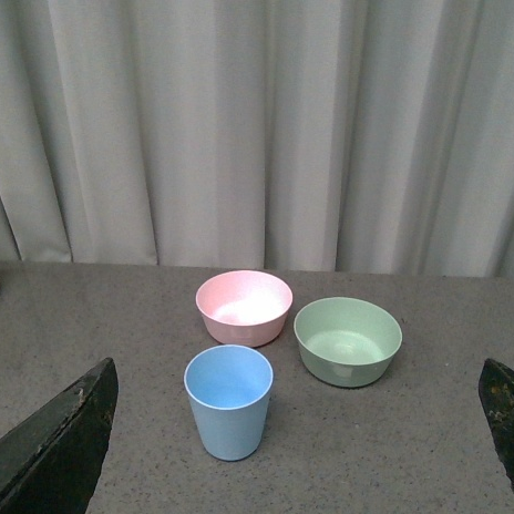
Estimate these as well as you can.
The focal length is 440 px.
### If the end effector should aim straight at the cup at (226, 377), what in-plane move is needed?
1.4 inches left, 9.2 inches down.

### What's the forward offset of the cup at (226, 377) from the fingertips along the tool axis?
9.6 inches.

